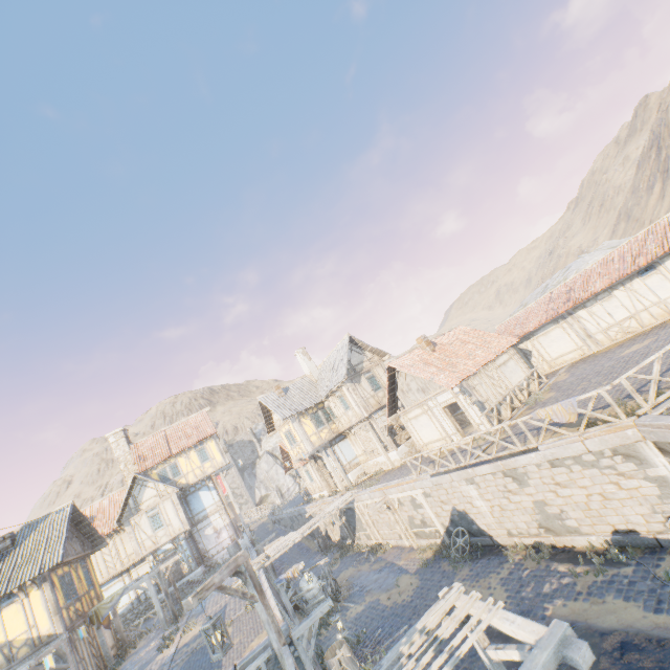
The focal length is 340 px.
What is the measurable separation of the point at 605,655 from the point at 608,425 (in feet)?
17.7

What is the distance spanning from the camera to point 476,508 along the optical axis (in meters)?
14.4

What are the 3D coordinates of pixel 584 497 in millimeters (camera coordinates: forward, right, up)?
(10703, 7977, -5201)

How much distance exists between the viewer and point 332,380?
2606 centimetres

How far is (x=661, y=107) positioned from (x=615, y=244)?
165 ft

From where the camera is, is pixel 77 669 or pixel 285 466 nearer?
pixel 77 669

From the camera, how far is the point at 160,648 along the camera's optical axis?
1555cm

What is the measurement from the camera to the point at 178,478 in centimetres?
2888

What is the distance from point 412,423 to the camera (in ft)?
69.2

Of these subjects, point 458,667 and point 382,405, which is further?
point 382,405

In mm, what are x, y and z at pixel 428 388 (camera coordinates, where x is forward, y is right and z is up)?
(19016, 5318, -3060)

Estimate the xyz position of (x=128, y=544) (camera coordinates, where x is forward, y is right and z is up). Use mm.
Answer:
(26906, -16606, -16858)

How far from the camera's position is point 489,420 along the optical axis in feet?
55.4

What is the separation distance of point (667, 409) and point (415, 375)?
37.4 ft

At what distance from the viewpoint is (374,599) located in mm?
15828

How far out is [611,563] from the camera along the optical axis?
9852mm

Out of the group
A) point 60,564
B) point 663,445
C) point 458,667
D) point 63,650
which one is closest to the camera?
point 663,445

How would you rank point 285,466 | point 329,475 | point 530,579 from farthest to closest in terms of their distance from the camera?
point 285,466 → point 329,475 → point 530,579

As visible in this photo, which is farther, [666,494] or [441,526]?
[441,526]

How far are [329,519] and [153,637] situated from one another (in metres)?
12.7

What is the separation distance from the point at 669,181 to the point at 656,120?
21.2 meters

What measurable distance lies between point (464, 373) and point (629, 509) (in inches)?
348

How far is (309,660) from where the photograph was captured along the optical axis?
33.3 ft
